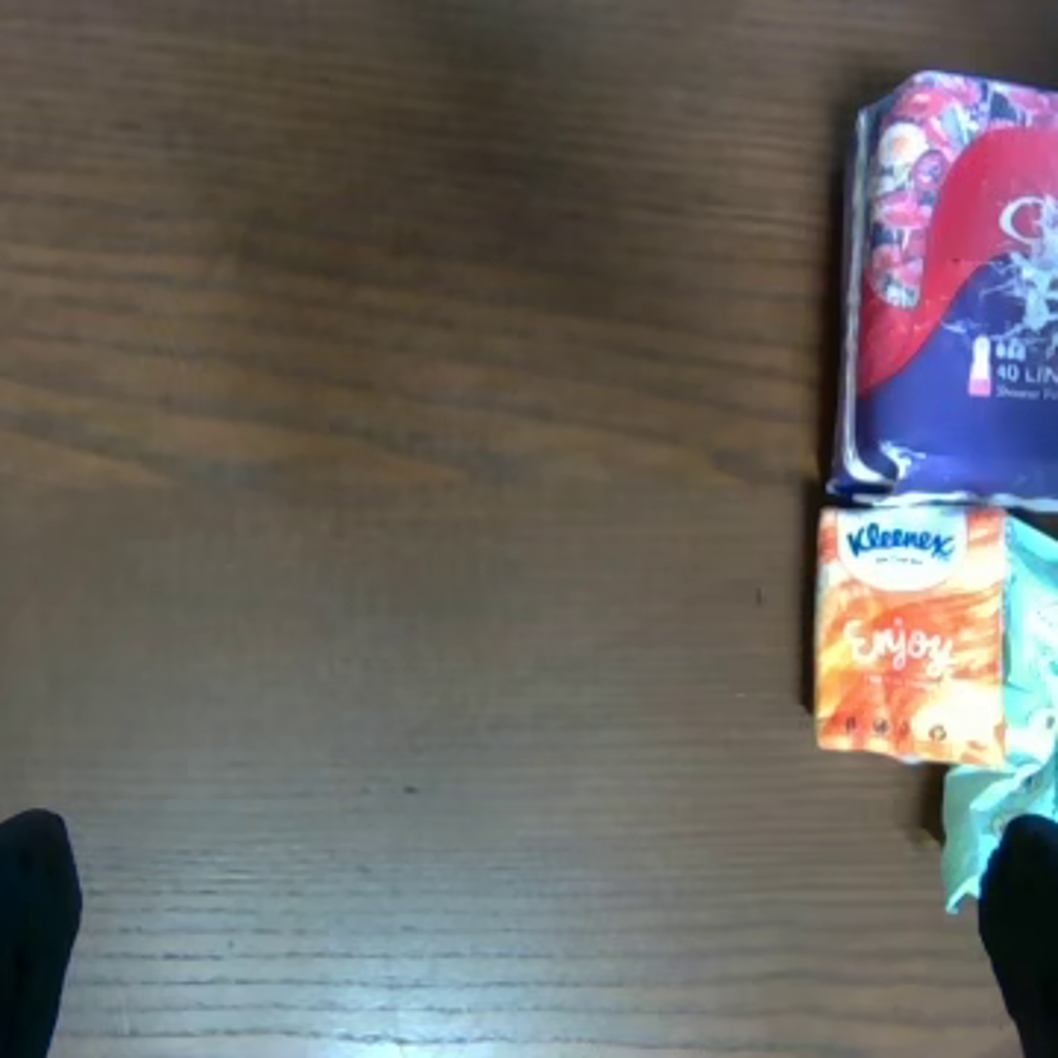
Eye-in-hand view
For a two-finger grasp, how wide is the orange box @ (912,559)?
5.5 centimeters
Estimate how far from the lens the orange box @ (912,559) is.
29.0 centimeters
